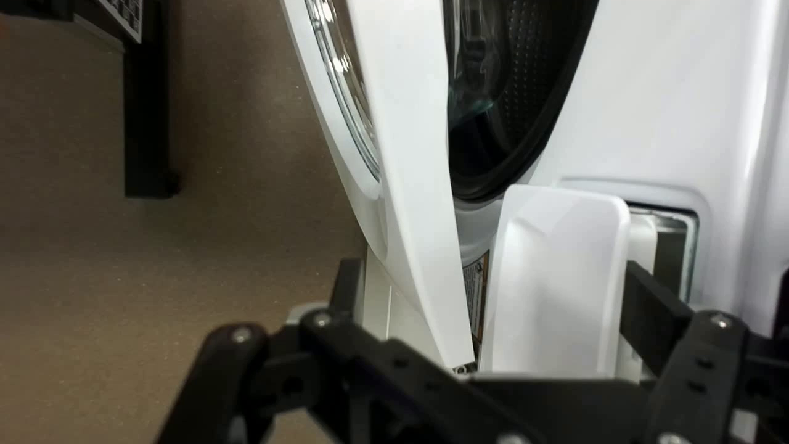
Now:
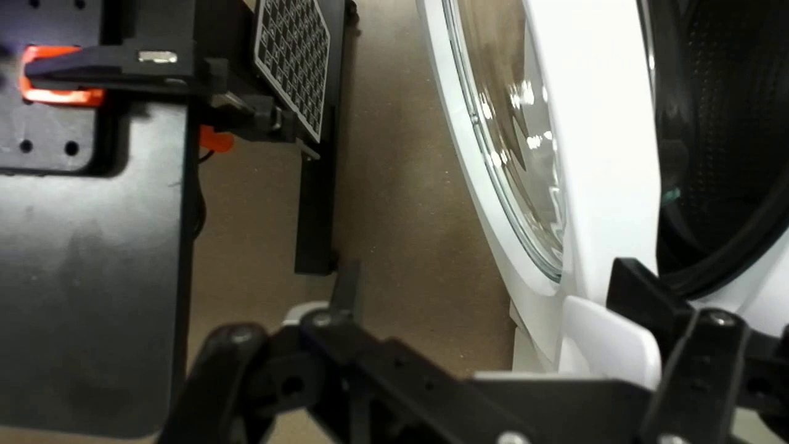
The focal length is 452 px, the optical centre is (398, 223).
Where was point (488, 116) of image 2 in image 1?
[329, 18]
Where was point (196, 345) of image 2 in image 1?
[4, 284]
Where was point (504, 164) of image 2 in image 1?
[345, 72]
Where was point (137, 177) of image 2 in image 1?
out of view
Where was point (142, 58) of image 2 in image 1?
out of view
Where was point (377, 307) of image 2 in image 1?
[227, 231]
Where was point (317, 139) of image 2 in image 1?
[136, 38]
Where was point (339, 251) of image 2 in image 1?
[179, 172]
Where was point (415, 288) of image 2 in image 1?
[267, 209]
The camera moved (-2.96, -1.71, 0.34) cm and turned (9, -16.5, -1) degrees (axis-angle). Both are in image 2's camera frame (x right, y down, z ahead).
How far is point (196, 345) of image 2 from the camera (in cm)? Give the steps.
Match in image 1: (4, 284)
Lens distortion: small
Without the rotation = (4, 284) rotated by (-9, 16.5, 1) degrees = (183, 336)
Parallax in x = 183 - 196 = -13 px
Pixels from centre = 183 - 398 = -215 px
Depth = (focal length * move right - pixels from centre * move ahead) / parallax = (452 * (-2.96) - (-215) * 0.34) / (-13) = (-1337.92 - (-73.1)) / (-13) = -1264.82 / (-13) = 97.3 cm
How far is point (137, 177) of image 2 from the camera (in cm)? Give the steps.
Match in image 1: out of view, so can't triangulate
Estimated depth: about 24.6 cm
